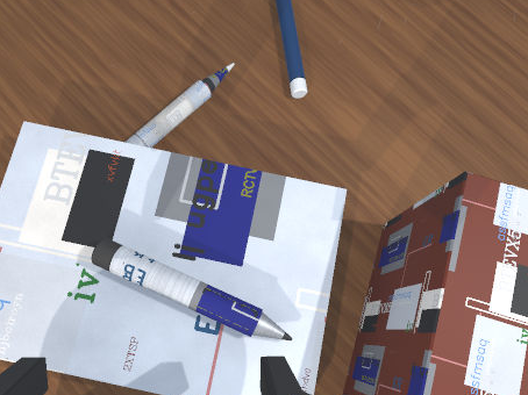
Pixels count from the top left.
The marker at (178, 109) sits 0.25 m from the camera.
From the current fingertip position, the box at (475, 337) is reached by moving 0.13 m right, 0.01 m up and 0.00 m forward.
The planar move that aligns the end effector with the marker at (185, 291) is 0.01 m right and 0.02 m up.
